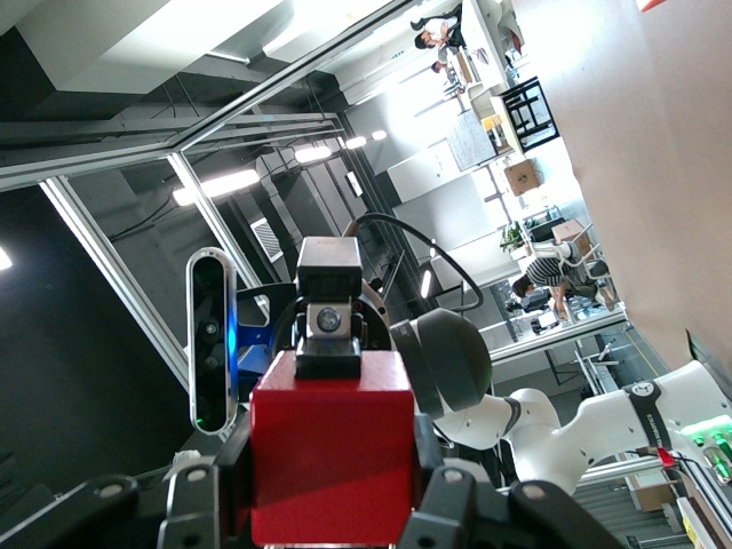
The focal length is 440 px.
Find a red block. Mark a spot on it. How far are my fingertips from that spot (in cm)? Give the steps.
Where the fingertips would meet: pixel (339, 437), depth: about 16.4 cm
Red block: pixel (332, 439), depth: about 13.6 cm
Ahead = object depth - fingertip depth = 13.6 - 16.4 = -2.8 cm
Right of the fingertips: about 0.0 cm
Down from the fingertips: about -0.9 cm
Total distance = sqrt(ahead^2 + right^2 + down^2) = sqrt((-2.8)^2 + 0.0^2 + (-0.9)^2) = 2.9 cm
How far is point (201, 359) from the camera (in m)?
0.278
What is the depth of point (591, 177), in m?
1.116
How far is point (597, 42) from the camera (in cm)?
69.1
